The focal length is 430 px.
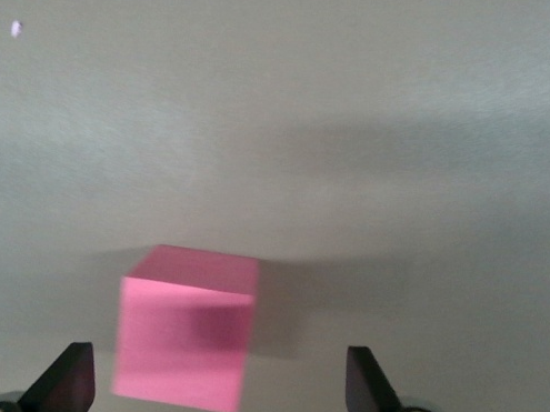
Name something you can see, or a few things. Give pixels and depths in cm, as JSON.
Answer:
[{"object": "pinkish-red block", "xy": [186, 342], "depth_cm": 19.6}]

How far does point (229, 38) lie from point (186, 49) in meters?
0.03

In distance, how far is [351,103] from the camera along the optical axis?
0.24m

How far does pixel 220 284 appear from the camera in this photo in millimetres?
201

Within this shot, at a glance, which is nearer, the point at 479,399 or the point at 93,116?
the point at 93,116

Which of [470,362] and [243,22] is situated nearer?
[243,22]

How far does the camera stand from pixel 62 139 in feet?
0.79

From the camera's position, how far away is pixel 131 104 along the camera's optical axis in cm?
23.7

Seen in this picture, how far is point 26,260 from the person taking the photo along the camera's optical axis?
24.9 cm

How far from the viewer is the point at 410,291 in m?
0.26

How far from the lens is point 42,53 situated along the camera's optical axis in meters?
0.23

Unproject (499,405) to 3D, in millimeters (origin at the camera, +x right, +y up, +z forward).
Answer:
(135, -121, 268)

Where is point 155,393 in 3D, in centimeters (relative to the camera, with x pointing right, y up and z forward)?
(-5.7, -8.9, 20.0)

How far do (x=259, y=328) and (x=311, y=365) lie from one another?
40mm

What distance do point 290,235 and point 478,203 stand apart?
107 millimetres

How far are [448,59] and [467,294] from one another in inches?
5.27

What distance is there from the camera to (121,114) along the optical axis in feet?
0.78

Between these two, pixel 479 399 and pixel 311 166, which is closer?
pixel 311 166
